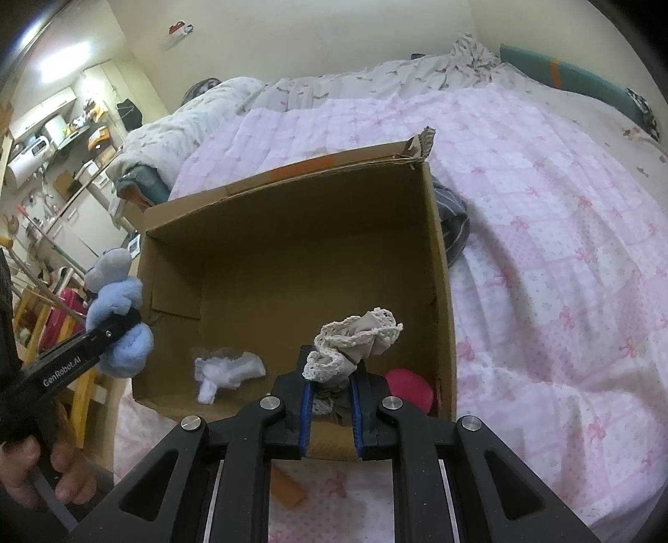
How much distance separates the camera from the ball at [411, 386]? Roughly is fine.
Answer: 178 mm
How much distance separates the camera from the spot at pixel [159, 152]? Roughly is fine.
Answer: 453 mm
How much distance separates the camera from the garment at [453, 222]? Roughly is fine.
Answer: 239 mm
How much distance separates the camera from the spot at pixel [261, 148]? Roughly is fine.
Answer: 613 mm
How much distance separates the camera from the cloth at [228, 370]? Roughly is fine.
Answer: 238 mm
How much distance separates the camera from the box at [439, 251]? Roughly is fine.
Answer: 133 mm
